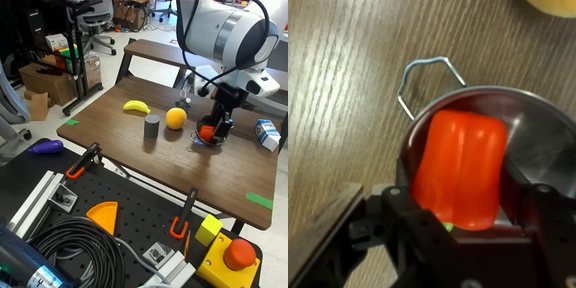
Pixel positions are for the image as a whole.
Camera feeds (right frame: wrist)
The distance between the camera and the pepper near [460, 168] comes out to 14 cm.
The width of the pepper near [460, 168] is 4 cm.
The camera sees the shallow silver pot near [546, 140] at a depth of 17 cm.
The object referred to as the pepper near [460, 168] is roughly 6 cm long.
